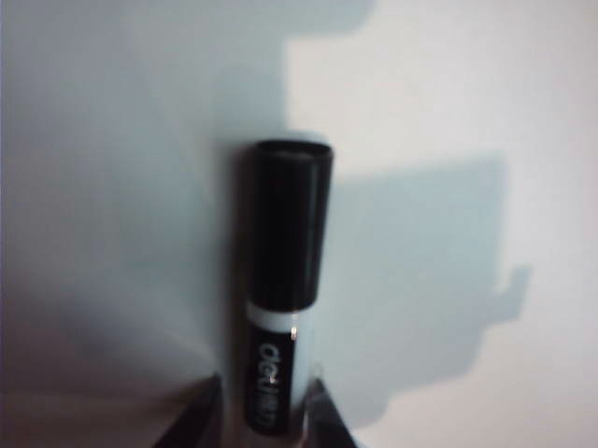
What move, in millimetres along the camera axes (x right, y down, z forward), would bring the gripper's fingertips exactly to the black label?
(2, -13, -9)
